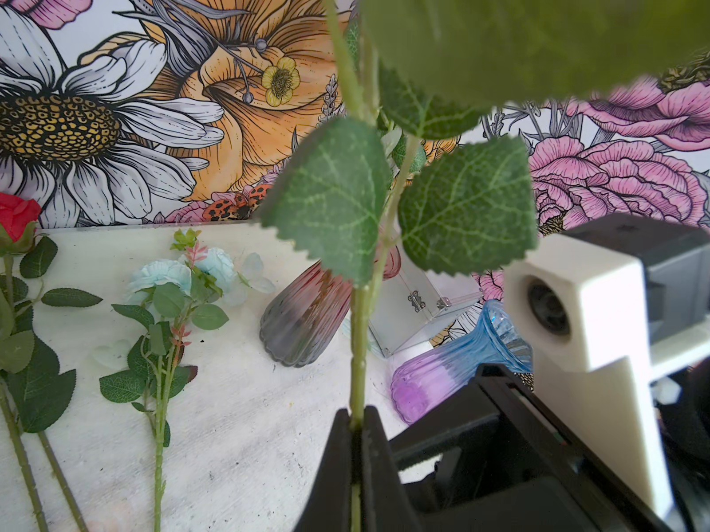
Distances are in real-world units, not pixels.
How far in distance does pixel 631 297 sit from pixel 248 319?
1.463 ft

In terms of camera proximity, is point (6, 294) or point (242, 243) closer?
point (6, 294)

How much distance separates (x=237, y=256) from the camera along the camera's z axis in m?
0.515

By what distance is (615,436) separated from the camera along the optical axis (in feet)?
0.332

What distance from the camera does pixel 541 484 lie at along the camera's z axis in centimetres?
10.2

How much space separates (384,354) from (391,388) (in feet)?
0.211

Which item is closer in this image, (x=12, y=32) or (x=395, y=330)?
(x=12, y=32)

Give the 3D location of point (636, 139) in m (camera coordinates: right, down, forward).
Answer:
(0.443, -0.187, 0.458)

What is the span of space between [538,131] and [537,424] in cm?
57.2

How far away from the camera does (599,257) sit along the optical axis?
0.274ft

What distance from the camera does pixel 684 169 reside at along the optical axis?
431 millimetres

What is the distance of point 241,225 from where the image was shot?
0.562 m

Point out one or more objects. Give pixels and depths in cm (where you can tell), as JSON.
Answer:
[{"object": "long green stem", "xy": [356, 345]}, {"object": "dark ribbed vase", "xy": [302, 322], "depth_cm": 38.6}]

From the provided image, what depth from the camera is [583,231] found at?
9.7cm

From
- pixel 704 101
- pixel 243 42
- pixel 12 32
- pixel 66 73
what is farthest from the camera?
pixel 704 101

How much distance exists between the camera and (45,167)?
0.335 meters

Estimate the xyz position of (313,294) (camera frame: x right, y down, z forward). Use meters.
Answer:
(-0.051, 0.032, 0.371)

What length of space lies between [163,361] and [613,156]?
0.706 meters
